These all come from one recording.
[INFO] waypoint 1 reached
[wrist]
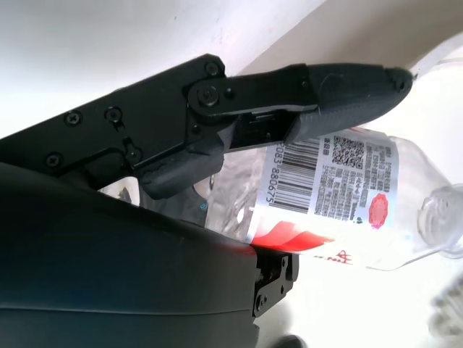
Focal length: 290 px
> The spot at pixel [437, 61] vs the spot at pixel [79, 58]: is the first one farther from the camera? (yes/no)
yes
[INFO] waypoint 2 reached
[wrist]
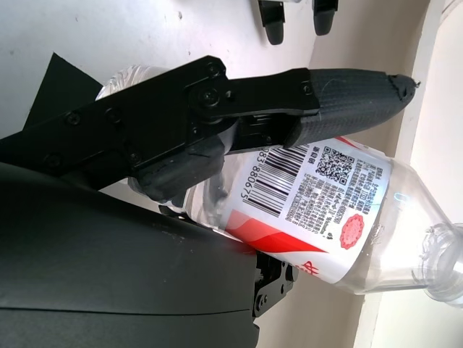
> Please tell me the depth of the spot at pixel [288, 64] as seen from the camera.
54.6 cm
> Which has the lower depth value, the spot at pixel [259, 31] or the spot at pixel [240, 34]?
the spot at pixel [240, 34]
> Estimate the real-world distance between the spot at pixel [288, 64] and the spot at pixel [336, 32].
38.9 cm
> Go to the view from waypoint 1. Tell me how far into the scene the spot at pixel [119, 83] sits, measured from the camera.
28.9 cm
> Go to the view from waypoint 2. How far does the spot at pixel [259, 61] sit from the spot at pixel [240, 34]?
7.7 cm
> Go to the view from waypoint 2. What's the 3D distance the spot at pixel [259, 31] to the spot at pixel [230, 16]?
9.7 cm
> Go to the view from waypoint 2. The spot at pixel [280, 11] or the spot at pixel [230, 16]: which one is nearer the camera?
the spot at pixel [230, 16]
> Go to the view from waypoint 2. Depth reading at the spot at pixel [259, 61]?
38.7 cm
